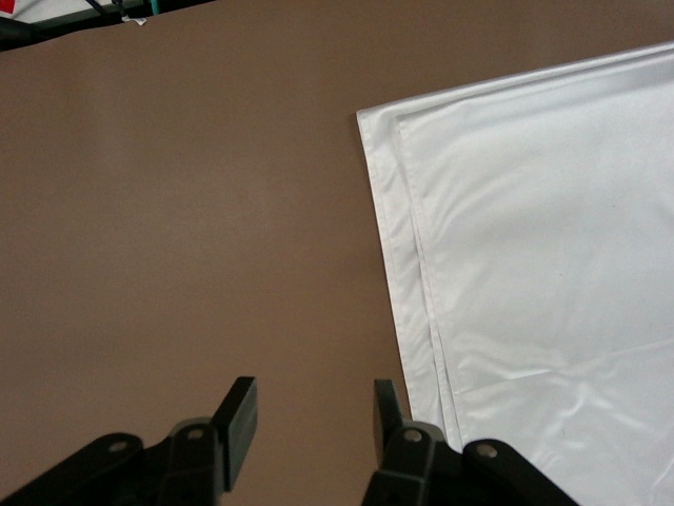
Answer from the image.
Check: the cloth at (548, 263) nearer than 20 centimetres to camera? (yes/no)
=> no
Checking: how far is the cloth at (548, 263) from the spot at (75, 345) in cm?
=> 60 centimetres
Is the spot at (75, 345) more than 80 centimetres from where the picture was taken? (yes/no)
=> no
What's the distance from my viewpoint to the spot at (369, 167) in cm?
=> 48 centimetres
